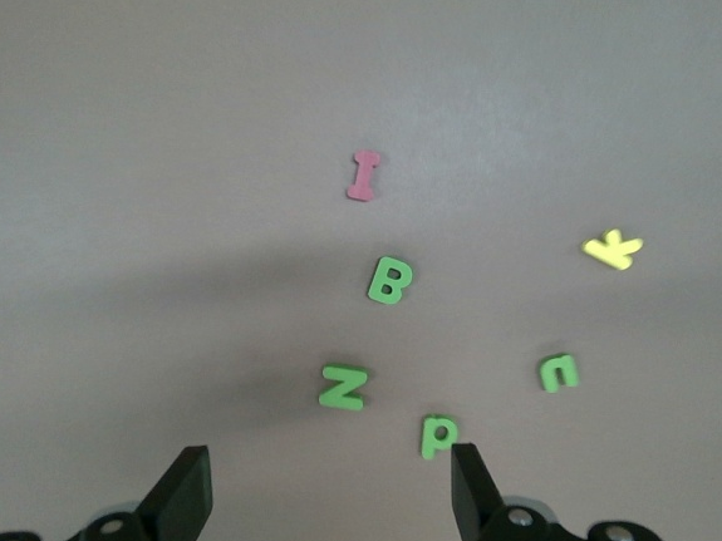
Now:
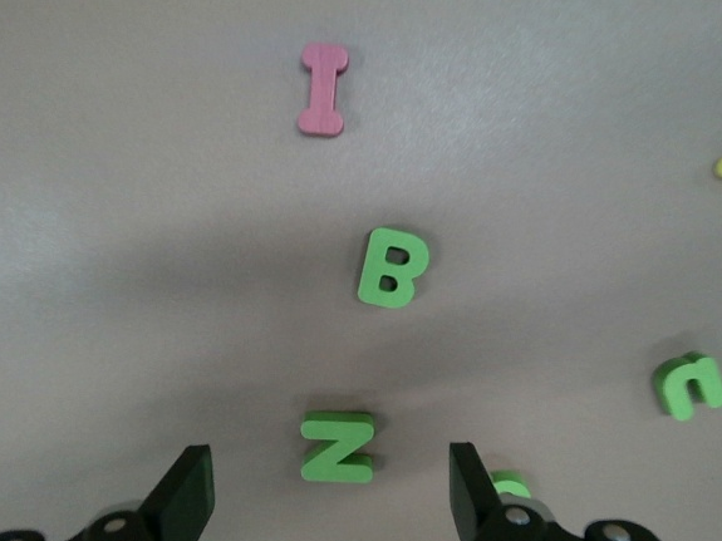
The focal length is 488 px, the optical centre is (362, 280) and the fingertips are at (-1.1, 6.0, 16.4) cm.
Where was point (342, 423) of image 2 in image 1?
[348, 370]
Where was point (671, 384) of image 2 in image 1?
[546, 369]
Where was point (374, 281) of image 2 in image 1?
[379, 287]
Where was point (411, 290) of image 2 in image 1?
[399, 295]
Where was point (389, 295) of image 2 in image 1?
[387, 296]
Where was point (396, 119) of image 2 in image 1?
[403, 195]
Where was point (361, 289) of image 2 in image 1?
[370, 291]
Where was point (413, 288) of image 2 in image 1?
[401, 293]
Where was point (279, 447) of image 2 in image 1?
[305, 383]
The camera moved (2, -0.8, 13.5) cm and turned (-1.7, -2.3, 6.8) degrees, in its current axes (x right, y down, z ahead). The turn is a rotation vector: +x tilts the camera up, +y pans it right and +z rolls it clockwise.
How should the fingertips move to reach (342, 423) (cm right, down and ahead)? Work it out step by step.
In image 1: (348, 370)
Lens distortion: small
Without the rotation = (348, 370) rotated by (1.7, 2.3, -6.8) degrees = (377, 355)
Parallax in y = 355 - 423 = -68 px
Pixels from centre = 355 - 280 = 75 px
Depth = (focal length × move down - pixels from centre × move ahead) / parallax = (488 × (-0.8) - 75 × 13.5) / (-68) = (-390.4 - 1012.5) / (-68) = -1402.9 / (-68) = 20.6 cm
Right of the camera = (x - centre x) × depth / focal length = (342 - 362) × 20.6 / 488 = -0.8 cm
Down from the camera = (y - centre y) × depth / focal length = (423 - 280) × 20.6 / 488 = 6.0 cm
From the fingertips = (right, down, depth) - fingertips = (-0.8, 6.0, 20.6) - (-1.1, 6.0, 16.4) = (0.3, 0.0, 4.2) cm
Would closing now pinch that exact spot? no
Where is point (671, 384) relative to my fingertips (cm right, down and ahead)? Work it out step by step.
In image 1: (546, 369)
Lens distortion: small
Without the rotation = (546, 369) rotated by (1.7, 2.3, -6.8) degrees = (576, 332)
Parallax in x = 576 - 671 = -95 px
Pixels from centre = 576 - 362 = 214 px
Depth = (focal length × move right - pixels from centre × move ahead) / parallax = (488 × 2 - 214 × 13.5) / (-95) = (976 - 2889) / (-95) = -1913 / (-95) = 20.1 cm
Right of the camera ≈ 12.9 cm
Down from the camera ≈ 4.3 cm
From the fingertips = (right, down, depth) - fingertips = (12.9, 4.3, 20.1) - (-1.1, 6.0, 16.4) = (14.0, -1.7, 3.7) cm
Would closing now pinch that exact spot? no
